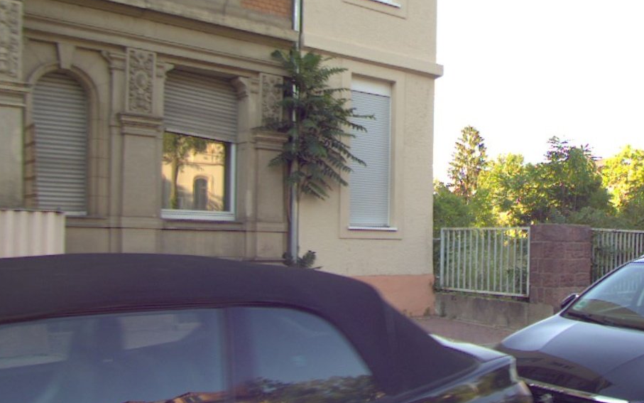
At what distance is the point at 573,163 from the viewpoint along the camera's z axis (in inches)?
1307

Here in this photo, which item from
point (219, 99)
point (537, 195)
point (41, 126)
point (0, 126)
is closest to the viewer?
point (0, 126)

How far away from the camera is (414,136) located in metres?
12.4

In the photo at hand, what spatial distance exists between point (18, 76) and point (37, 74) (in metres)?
0.35

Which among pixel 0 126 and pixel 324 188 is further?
pixel 324 188

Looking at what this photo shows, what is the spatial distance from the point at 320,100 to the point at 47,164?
3.85 meters

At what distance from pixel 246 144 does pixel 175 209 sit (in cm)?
140

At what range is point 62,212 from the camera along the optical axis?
9.53m

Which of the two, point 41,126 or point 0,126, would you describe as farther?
point 41,126

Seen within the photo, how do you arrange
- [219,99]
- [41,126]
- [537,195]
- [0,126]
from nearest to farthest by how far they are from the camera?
[0,126] < [41,126] < [219,99] < [537,195]

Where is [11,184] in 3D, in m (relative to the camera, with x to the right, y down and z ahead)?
(-3.76, -0.19, 9.06)

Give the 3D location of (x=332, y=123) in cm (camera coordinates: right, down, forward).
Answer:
(20, -119, 1141)

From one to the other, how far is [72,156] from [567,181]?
3063 cm

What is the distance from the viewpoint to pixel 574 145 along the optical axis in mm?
32797

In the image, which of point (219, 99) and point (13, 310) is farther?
point (219, 99)

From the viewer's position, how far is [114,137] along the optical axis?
9682mm

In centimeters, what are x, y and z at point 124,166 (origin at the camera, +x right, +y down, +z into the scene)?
(-257, -43, 964)

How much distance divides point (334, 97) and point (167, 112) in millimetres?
2573

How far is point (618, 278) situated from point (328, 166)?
647cm

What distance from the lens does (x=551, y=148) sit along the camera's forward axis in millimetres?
33629

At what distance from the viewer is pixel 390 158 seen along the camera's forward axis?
12.2m

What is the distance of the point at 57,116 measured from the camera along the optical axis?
966cm

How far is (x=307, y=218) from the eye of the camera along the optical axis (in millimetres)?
11174
